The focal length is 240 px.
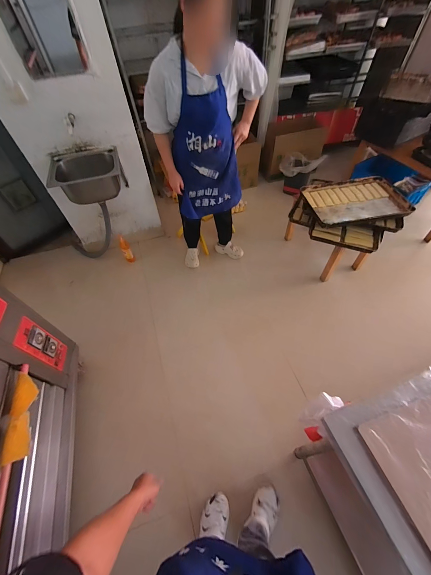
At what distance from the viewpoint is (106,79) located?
1387 millimetres

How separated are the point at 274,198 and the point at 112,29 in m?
1.905

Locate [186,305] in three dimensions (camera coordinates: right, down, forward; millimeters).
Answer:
(-244, 148, 2001)

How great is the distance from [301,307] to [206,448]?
1.249 meters

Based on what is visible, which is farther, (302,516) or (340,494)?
(302,516)

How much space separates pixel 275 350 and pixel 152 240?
150.3 cm

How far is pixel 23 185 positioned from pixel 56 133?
2.813 ft

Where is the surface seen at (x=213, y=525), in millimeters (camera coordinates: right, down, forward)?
(-10, 1084, 1099)

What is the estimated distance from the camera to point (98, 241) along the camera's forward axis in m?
2.142

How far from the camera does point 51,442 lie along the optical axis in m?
1.184

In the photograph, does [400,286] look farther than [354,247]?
Yes

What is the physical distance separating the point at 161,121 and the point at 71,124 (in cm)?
52.4

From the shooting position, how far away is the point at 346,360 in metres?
1.630

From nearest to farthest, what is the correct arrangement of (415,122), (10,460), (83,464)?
(10,460)
(83,464)
(415,122)

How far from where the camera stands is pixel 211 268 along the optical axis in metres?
2.115

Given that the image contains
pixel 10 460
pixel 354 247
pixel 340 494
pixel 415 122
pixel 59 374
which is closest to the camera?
pixel 10 460

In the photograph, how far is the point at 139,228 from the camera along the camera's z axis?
2221 mm

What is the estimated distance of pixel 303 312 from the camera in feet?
6.590

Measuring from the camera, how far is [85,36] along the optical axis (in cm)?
121.3

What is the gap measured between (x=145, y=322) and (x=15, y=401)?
45.91 inches

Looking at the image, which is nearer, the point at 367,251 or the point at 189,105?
the point at 189,105

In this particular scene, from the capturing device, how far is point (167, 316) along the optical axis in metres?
1.926

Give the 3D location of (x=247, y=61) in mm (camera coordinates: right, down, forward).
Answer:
(153, -1077, 1151)
